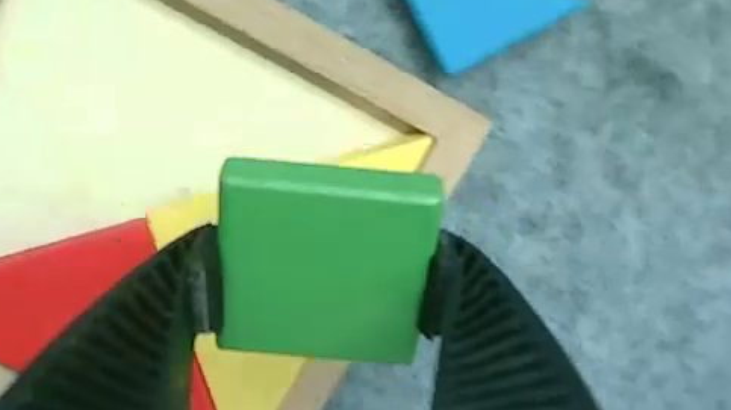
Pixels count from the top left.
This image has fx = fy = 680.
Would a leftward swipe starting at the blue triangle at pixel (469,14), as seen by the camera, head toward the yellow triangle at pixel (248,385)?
yes
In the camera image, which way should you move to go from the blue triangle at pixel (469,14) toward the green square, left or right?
left
